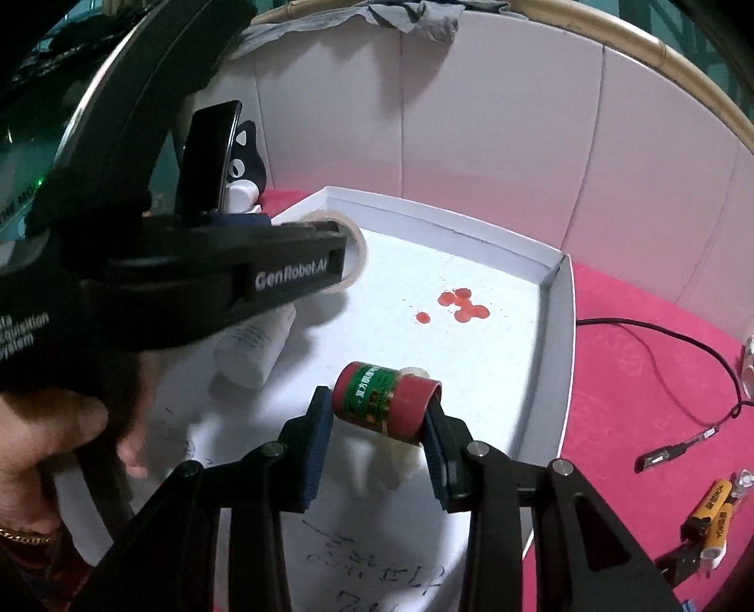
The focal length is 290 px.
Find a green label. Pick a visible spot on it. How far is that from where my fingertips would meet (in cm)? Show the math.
Where the fingertips would meet: pixel (376, 397), depth ~ 12.9 cm
Green label: pixel (370, 385), depth ~ 11.0 cm
Forward = object depth - fingertip depth = 11.0 - 12.9 = -1.9 cm
Right of the fingertips ~ -0.3 cm
Down from the fingertips ~ -1.0 cm
Straight-line distance = sqrt(forward**2 + right**2 + down**2) = sqrt((-1.9)**2 + (-0.3)**2 + (-1.0)**2) = 2.2 cm
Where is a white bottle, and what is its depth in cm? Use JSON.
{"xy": [247, 353], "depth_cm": 15.0}
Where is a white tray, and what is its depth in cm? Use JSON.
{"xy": [365, 547], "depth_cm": 11.1}
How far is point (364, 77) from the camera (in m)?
0.229
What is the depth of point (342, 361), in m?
0.188
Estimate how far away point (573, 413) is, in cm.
15.8
